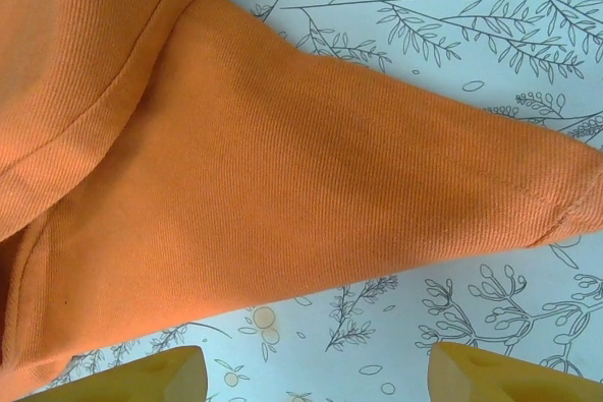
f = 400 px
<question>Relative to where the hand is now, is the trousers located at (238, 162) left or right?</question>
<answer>left</answer>
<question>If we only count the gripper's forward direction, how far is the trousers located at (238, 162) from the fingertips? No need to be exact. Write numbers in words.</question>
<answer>nine centimetres</answer>
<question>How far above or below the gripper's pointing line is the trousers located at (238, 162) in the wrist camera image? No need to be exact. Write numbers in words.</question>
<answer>two centimetres up</answer>
